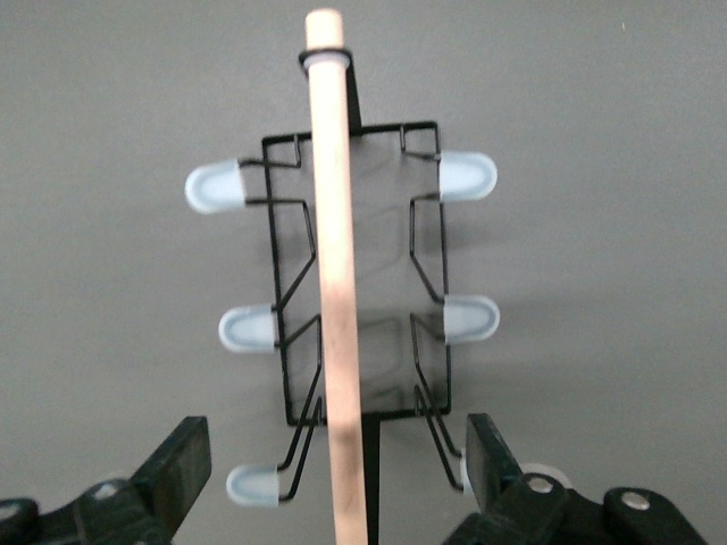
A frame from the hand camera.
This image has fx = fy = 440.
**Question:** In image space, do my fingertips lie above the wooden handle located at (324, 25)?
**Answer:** No.

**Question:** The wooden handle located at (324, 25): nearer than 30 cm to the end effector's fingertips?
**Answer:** Yes.

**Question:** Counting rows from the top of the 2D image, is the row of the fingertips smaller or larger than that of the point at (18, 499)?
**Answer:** Smaller.

